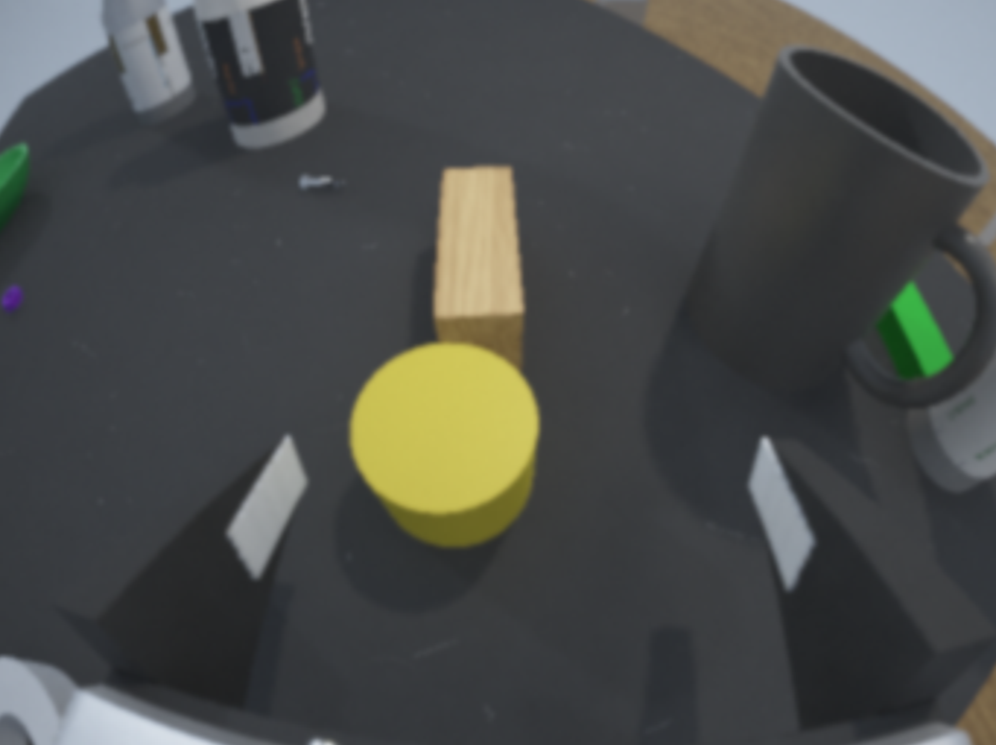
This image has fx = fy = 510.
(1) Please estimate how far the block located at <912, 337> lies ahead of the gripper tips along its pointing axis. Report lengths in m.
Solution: The block located at <912, 337>: 0.088 m.
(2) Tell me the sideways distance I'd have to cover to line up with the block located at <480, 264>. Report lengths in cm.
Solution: Estimate: 1.6 cm to the left.
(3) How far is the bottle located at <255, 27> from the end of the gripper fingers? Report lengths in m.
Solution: approx 0.256 m
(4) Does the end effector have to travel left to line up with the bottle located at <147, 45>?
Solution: yes
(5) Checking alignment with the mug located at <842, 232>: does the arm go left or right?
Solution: Right, that's it.
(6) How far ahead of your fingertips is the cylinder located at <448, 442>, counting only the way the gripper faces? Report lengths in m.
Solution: Approximately 0.013 m.
